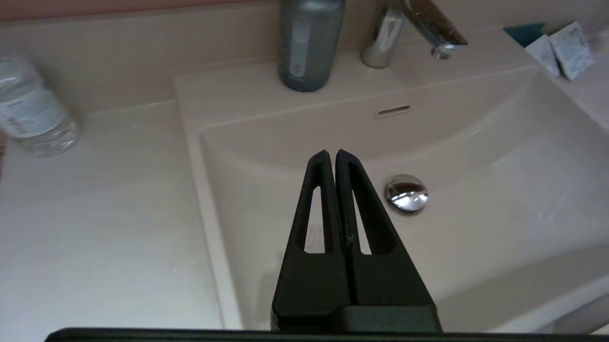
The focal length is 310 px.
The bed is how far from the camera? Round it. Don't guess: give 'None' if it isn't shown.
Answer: None
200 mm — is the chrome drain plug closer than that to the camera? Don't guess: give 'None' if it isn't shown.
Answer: nope
